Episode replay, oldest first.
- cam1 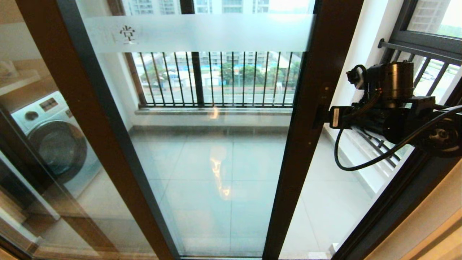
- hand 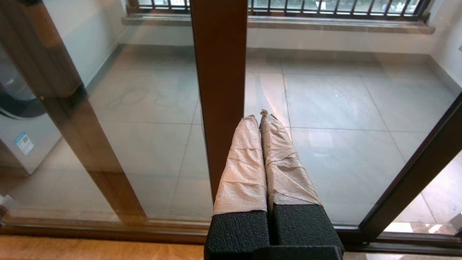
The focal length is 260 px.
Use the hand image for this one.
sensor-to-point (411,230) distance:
1.11 m
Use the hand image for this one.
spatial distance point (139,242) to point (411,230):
1.20 m
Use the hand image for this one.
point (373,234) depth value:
1.03 m
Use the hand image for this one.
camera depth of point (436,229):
1.10 m
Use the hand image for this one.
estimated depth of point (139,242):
1.07 m
